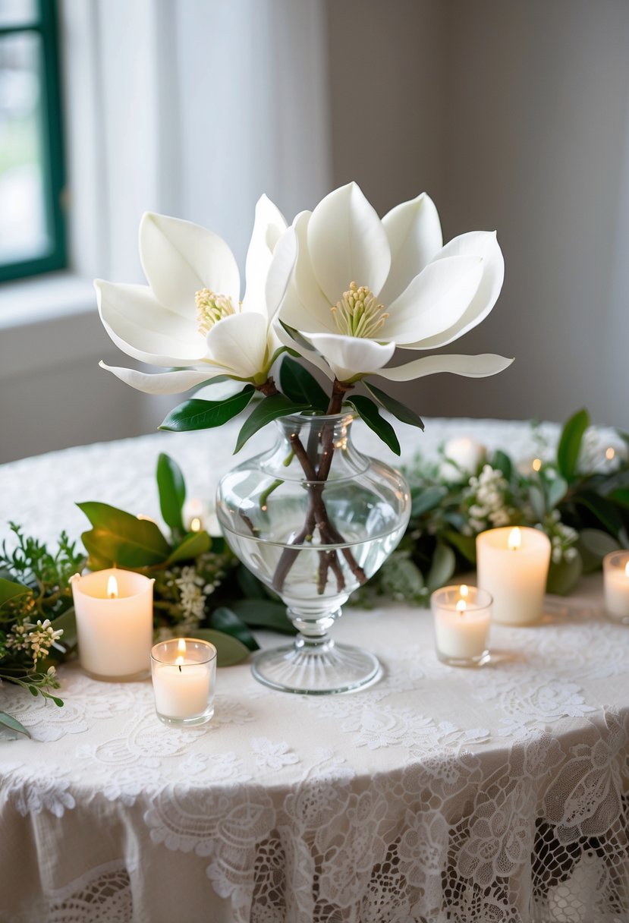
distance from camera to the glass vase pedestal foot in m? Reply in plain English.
Its depth is about 1.25 meters.

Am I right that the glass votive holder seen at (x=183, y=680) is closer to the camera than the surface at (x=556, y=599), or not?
Yes.

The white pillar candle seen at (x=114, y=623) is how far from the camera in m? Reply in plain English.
1.21 meters or so.

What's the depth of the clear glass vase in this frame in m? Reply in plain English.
It's about 1.20 meters away.

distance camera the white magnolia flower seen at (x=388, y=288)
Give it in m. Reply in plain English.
That's 1.20 meters.

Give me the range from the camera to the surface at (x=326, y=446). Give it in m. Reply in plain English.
I'd say 1.19 meters.

